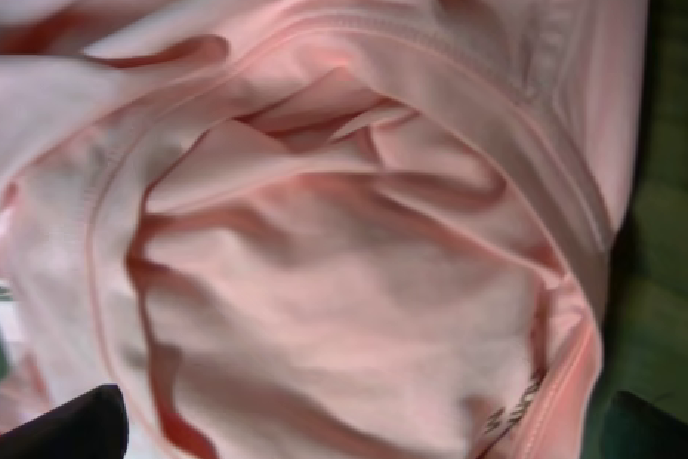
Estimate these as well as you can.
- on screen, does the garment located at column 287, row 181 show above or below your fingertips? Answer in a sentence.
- In the image, the garment located at column 287, row 181 is above the fingertips.
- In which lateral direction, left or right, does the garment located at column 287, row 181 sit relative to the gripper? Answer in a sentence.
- Relative to the end effector, the garment falls on the left.
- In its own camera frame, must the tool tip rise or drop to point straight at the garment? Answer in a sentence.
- For pointing at the garment, the required shift in the wrist image is up.
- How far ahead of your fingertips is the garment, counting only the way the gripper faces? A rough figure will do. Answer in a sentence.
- The approach-axis offset between the TCP and the garment is 0.06 m.
